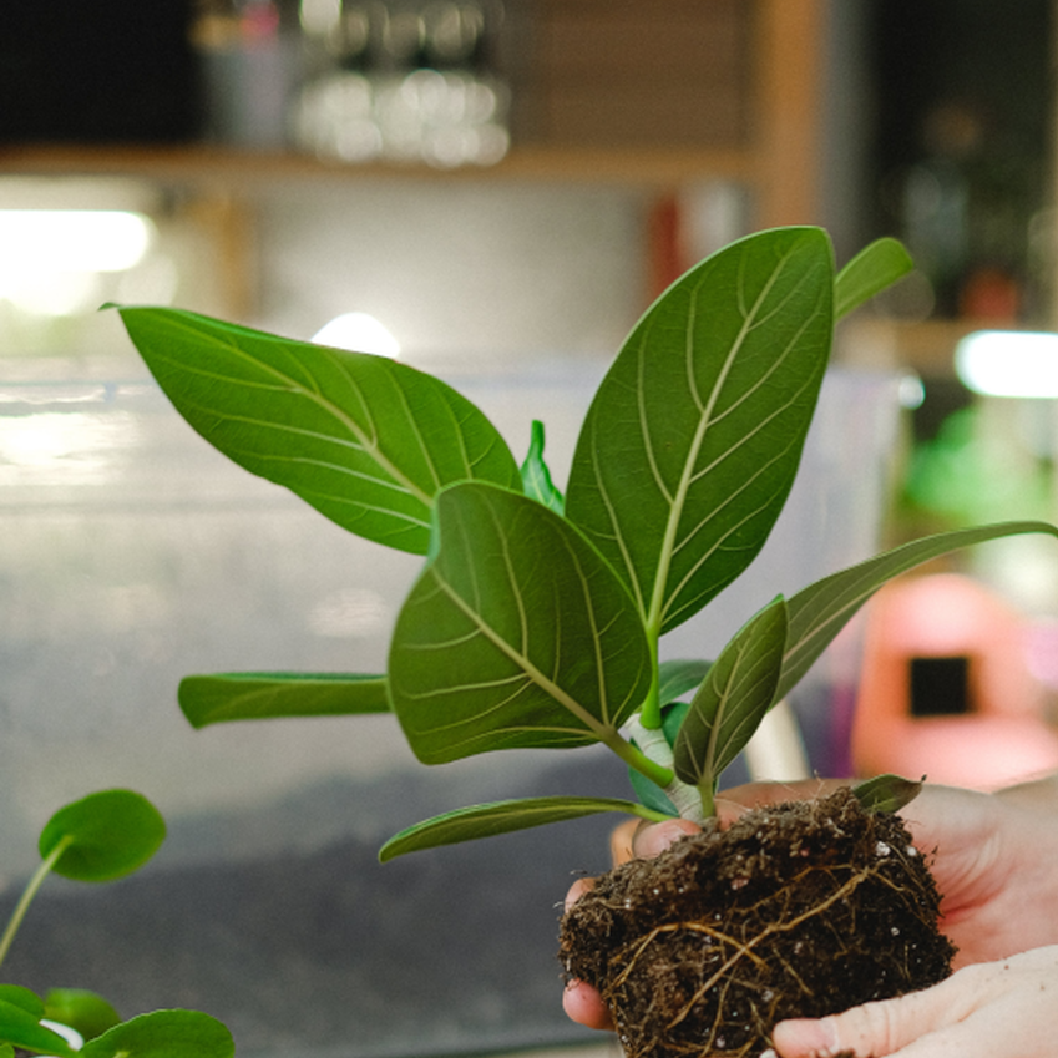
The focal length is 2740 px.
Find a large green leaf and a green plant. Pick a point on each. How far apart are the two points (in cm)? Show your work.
Large green leaf: at (703, 420), depth ≈ 77.0 cm
Green plant: at (546, 551), depth ≈ 72.3 cm
Offset in the image plane ≈ 5.8 cm
Depth offset = 77.0 - 72.3 = 4.7 cm
Straight-line distance = √(offset in the image plane² + depth offset²) = √(5.8² + 4.7²) = 7.5 cm
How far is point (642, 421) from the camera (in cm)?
76.8
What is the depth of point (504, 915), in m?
1.090
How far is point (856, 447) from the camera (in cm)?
111.0
